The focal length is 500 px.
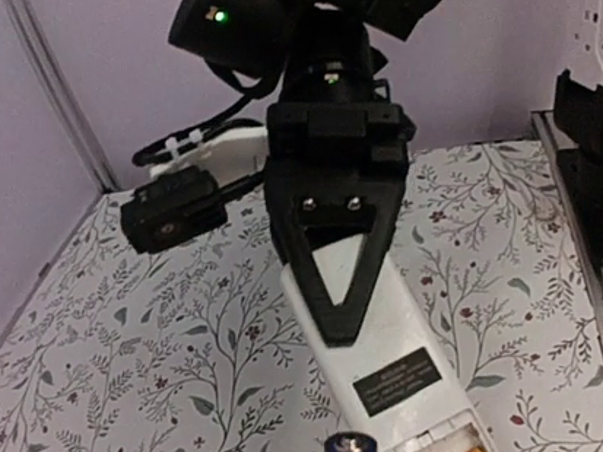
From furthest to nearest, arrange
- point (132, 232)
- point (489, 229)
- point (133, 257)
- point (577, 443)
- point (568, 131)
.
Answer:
1. point (133, 257)
2. point (489, 229)
3. point (568, 131)
4. point (577, 443)
5. point (132, 232)

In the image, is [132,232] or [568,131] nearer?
[132,232]

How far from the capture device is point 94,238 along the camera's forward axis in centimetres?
72.1

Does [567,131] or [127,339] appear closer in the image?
[567,131]

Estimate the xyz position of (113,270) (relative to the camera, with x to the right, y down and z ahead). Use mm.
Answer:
(-255, 58, 641)

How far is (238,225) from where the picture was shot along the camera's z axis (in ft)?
2.09

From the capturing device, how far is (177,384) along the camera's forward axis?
45.8 centimetres

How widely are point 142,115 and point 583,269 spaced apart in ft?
2.26

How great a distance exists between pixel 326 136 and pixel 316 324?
0.275 feet

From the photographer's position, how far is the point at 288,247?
22.6cm

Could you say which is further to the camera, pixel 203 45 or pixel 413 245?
pixel 413 245

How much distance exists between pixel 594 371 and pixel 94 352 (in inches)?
20.08

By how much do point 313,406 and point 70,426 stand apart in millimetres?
260

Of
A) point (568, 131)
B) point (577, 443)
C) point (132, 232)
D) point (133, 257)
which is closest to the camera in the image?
point (132, 232)

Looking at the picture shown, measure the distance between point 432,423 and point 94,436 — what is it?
372 mm

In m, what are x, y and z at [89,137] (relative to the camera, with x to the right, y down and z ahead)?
(-0.381, -0.158, 0.834)

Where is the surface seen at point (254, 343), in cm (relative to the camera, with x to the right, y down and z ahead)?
(-4.6, 11.3, 47.3)

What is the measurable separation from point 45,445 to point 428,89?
0.64 meters

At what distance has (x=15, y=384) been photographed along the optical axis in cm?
52.1

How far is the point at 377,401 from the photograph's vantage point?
202 millimetres

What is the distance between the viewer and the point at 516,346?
38.3 centimetres

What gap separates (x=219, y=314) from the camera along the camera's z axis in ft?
1.69

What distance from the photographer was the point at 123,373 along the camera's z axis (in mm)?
488
